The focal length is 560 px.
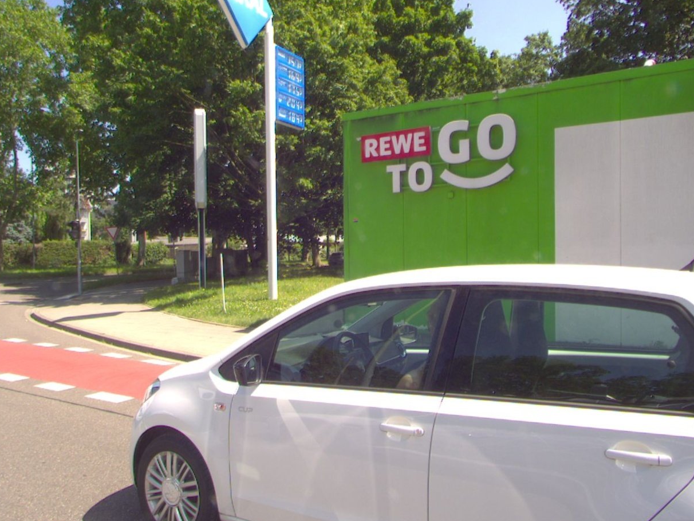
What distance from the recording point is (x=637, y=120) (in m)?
8.03

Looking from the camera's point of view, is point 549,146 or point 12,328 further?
point 12,328

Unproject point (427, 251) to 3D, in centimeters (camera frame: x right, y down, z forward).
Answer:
(135, -14, 957)

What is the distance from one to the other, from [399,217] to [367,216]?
61 centimetres

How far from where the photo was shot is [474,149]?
29.9 feet

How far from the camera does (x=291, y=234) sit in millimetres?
27688

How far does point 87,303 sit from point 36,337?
23.3 ft

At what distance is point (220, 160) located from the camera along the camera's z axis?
25795mm

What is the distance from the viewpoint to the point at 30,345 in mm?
9646

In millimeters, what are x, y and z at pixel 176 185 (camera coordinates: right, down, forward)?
(-6608, -2800, 21430)

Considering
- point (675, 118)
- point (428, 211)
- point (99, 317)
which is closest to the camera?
point (675, 118)

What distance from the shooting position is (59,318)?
13108mm

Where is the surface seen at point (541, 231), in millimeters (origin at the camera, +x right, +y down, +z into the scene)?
(2926, -428, 8674)

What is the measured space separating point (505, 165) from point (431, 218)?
4.72 feet

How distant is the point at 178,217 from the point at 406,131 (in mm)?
19158

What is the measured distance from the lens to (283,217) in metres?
17.6

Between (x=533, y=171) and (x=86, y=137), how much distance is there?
42.9 meters

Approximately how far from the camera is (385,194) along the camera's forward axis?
9921mm

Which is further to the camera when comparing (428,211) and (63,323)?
(63,323)

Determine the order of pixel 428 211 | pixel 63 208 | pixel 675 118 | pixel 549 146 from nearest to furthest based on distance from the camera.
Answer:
pixel 675 118 < pixel 549 146 < pixel 428 211 < pixel 63 208

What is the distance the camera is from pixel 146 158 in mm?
21093

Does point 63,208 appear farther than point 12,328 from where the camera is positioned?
Yes

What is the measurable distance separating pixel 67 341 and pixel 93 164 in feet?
118
